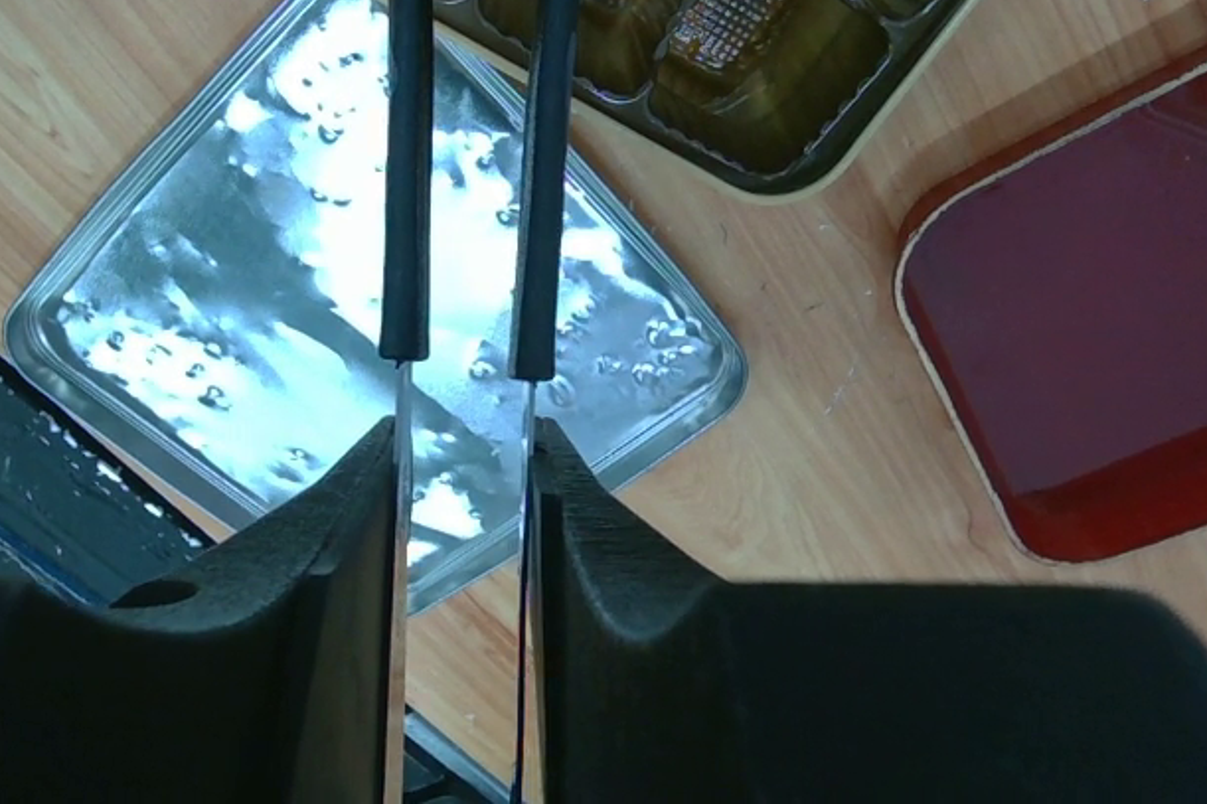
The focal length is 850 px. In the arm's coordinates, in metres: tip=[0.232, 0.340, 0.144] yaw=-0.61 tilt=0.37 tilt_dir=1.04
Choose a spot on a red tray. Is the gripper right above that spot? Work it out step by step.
Red tray: at (1123, 281)
Going straight down, the gripper lands at: (496, 197)
Gap right in the picture ~ 0.195 m
Gap up in the picture ~ -0.026 m
Picture right, in the arm's axes = (cos(yaw), sin(yaw)) = (cos(-0.61), sin(-0.61)) = (0.820, -0.573)
Picture up, in the arm's axes = (-sin(yaw), cos(yaw)) = (0.573, 0.820)
Move = gap right * picture right + gap up * picture up = 0.195 * (0.820, -0.573) + (-0.026) * (0.573, 0.820) = (0.145, -0.133) m
Target = tip + move = (0.232, 0.340) + (0.145, -0.133) = (0.377, 0.207) m
Length of the move = sqrt(0.145**2 + (-0.133)**2) = 0.197 m
Lined up (within 0.02 m)? 0.197 >= 0.02, so no
